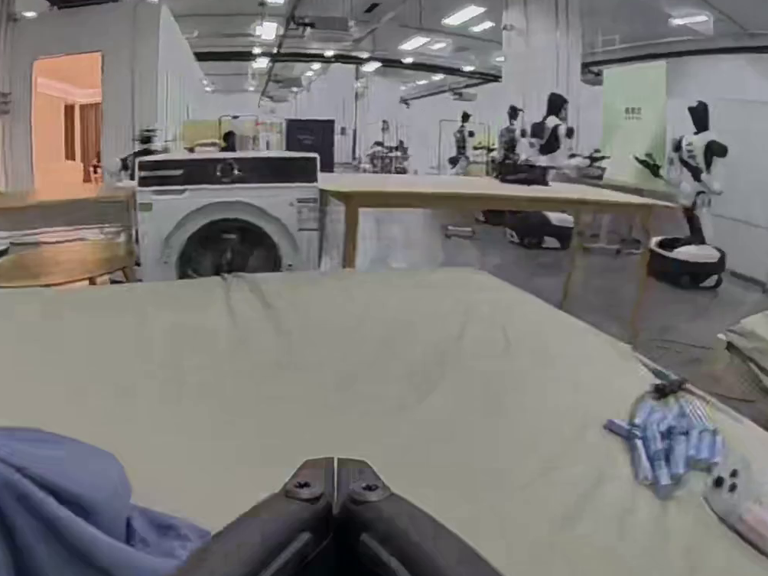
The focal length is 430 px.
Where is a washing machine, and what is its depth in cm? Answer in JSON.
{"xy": [208, 213], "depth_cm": 130.6}
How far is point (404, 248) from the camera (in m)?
3.996
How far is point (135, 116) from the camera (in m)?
5.462
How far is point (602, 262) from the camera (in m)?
3.530
